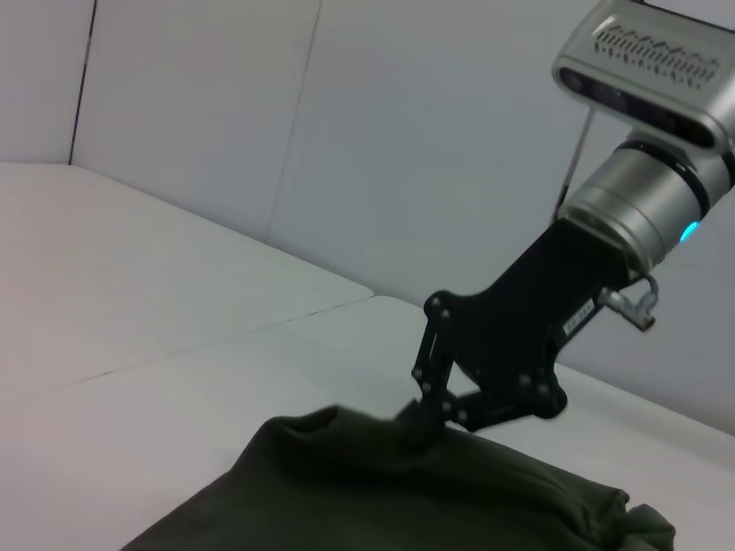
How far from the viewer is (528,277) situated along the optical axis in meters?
0.373

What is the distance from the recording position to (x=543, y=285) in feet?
1.210

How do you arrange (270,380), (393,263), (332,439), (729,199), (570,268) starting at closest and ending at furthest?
(570,268), (332,439), (270,380), (729,199), (393,263)

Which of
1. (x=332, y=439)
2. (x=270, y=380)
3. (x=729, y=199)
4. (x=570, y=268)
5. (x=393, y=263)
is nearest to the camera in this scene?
(x=570, y=268)

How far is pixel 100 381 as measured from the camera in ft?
1.606

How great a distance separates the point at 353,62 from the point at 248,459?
0.590 metres

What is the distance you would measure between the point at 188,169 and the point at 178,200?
51mm

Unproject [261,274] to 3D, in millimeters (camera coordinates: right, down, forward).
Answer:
(-118, -5, 837)

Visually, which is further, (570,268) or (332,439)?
(332,439)

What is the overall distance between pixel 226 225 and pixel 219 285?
0.264 meters

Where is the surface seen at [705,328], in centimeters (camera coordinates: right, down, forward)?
(36.9, 5.3, 75.4)

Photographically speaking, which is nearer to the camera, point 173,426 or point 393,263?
point 173,426

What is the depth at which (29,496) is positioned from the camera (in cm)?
35.9

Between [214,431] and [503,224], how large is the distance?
479 millimetres

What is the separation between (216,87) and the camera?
97.2 cm

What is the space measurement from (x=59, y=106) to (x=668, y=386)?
0.909 meters

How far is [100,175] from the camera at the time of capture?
3.591 feet

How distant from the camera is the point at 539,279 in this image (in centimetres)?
37.0

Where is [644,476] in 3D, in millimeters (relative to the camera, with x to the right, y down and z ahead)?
(235, 164, 584)

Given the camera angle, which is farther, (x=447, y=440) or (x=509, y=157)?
(x=509, y=157)

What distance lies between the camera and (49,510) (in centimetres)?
35.3

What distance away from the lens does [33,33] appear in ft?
3.172

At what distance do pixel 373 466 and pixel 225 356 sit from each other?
7.83 inches
